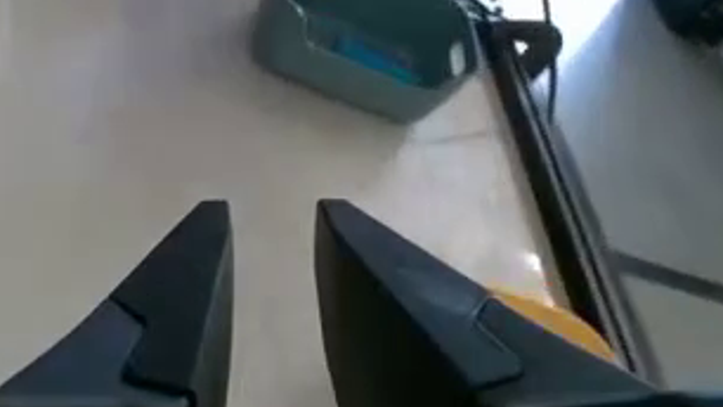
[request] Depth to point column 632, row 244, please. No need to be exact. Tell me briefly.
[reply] Along the camera's viewing axis, point column 632, row 244 is 221 centimetres out.
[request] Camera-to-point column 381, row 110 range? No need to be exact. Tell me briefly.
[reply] Point column 381, row 110 sits 53 centimetres from the camera.
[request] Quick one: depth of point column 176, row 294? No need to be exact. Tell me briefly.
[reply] The camera sees point column 176, row 294 at a depth of 8 centimetres.
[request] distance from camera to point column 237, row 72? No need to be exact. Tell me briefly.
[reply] Point column 237, row 72 has a depth from the camera of 50 centimetres.
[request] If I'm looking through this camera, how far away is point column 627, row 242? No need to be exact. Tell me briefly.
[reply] The distance from the camera to point column 627, row 242 is 220 centimetres.
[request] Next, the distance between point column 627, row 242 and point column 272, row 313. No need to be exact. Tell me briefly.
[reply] Measured in 3D, the distance from point column 627, row 242 to point column 272, row 313 is 194 centimetres.
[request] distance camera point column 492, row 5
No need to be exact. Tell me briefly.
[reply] The camera sees point column 492, row 5 at a depth of 69 centimetres.
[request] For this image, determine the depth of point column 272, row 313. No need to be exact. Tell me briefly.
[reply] The distance between the lens and point column 272, row 313 is 40 centimetres.
